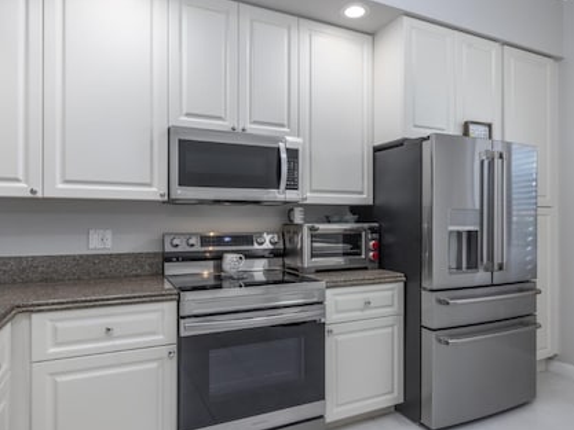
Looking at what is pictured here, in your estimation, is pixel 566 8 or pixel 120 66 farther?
pixel 566 8

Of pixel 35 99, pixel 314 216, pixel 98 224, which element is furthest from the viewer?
pixel 314 216

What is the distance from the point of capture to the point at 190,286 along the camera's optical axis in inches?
78.4

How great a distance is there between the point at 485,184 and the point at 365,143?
2.54 ft

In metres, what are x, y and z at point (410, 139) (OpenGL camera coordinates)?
(0.74, 0.45, -2.44)

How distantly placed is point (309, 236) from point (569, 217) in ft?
6.88

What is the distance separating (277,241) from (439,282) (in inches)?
39.8

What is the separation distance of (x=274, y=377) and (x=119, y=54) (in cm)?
179

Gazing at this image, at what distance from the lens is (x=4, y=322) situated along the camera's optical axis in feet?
4.86

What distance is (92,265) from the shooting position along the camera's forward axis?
229cm

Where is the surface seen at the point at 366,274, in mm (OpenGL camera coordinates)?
(479, -356, -2443)

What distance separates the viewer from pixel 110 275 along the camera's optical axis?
7.58ft

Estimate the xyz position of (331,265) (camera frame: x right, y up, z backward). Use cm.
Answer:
(27, -31, -251)

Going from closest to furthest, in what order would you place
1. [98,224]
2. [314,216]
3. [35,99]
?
[35,99], [98,224], [314,216]

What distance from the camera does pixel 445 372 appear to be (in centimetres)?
227

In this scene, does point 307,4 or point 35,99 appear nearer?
point 35,99

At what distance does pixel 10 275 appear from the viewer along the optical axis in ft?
7.03

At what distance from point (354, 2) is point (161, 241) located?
1767mm

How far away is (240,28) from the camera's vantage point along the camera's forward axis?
7.74ft

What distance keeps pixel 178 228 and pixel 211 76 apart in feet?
2.96

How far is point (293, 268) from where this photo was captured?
2524 mm

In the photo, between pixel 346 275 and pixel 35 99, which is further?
pixel 346 275

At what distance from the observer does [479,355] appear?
92.8 inches
